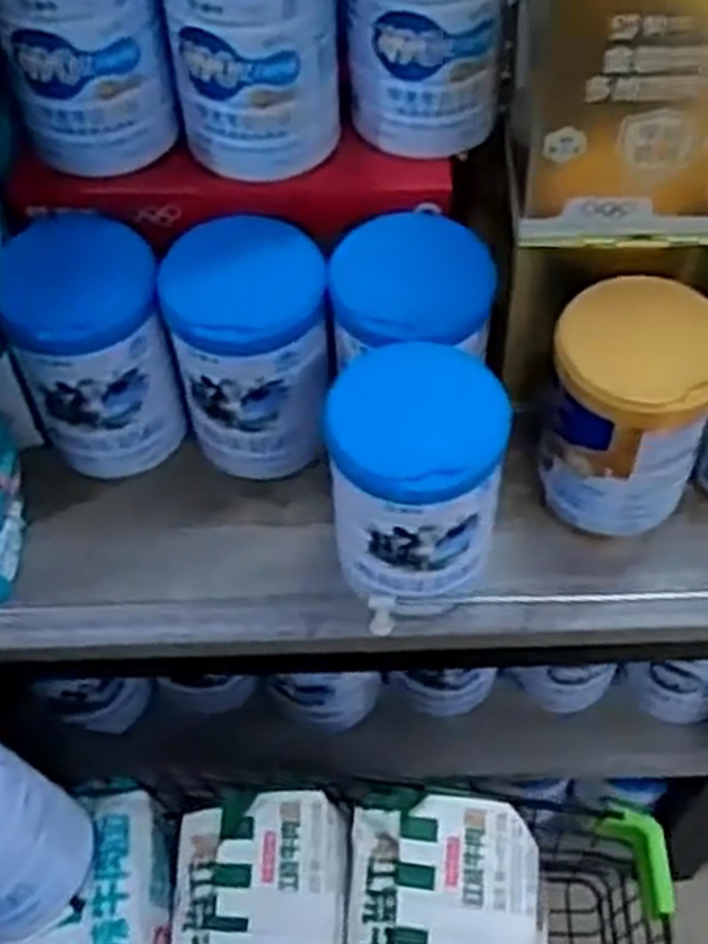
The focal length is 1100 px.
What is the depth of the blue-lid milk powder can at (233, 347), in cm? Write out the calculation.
Edges: (245, 214), (258, 481)
True size ≈ 22.3 cm
Size in pixels = √((258 - 245)² + (481 - 214)²) = 267 px
Depth = focal length × true size / size in pixels = 1100 × 22.3 / 267 = 91.9 cm
